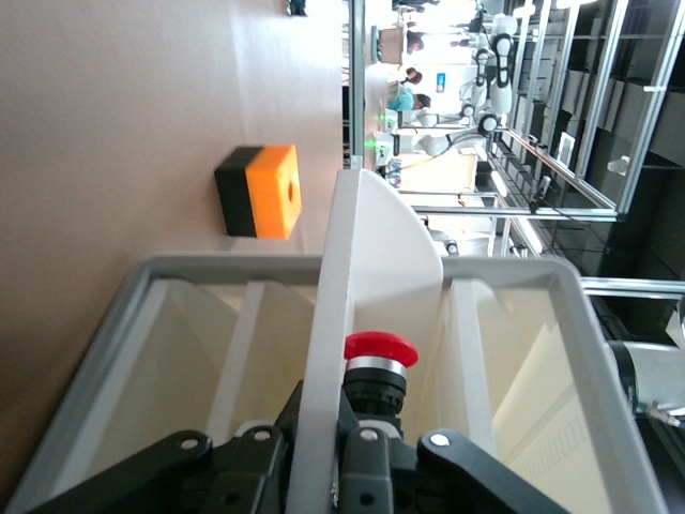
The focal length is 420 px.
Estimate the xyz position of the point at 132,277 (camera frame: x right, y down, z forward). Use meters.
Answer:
(-0.142, 0.011, 0.273)

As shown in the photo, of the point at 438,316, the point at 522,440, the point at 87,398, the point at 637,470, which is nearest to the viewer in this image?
the point at 637,470

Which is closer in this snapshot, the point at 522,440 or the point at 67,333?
the point at 67,333

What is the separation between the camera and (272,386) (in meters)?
0.292

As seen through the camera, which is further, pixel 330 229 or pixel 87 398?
pixel 87 398

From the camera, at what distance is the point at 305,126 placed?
0.765 m

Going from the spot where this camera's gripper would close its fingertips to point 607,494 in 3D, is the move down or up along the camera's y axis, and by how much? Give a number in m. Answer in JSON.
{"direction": "down", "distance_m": 0.045}

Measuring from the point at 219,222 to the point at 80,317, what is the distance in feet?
0.638

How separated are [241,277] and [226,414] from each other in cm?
9.6

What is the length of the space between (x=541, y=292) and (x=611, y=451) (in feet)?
0.340

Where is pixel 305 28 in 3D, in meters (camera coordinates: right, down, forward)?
(-0.072, -0.415, 0.733)

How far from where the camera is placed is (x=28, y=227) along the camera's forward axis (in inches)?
7.88

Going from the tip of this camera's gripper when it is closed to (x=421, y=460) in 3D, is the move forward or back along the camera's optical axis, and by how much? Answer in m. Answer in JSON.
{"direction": "back", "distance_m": 0.051}

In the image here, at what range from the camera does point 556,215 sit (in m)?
1.935

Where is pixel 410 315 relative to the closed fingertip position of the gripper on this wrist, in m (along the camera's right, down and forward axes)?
(0.053, -0.027, 0.112)

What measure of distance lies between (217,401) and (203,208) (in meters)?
0.211

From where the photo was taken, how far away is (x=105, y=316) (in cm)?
25.7

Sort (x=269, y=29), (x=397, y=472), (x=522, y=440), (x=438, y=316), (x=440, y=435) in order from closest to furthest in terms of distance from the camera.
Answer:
(x=397, y=472)
(x=440, y=435)
(x=438, y=316)
(x=522, y=440)
(x=269, y=29)

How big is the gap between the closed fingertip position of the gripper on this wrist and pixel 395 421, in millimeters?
34

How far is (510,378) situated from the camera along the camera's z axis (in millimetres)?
334

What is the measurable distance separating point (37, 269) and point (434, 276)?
0.715ft

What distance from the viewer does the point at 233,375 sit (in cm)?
23.1

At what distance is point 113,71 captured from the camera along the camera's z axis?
0.834 feet

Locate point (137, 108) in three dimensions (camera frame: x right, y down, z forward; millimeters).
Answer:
(-141, -104, 279)

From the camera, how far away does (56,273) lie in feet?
0.715

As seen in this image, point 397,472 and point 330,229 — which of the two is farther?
point 330,229

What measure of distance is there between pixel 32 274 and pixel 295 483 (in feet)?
0.567
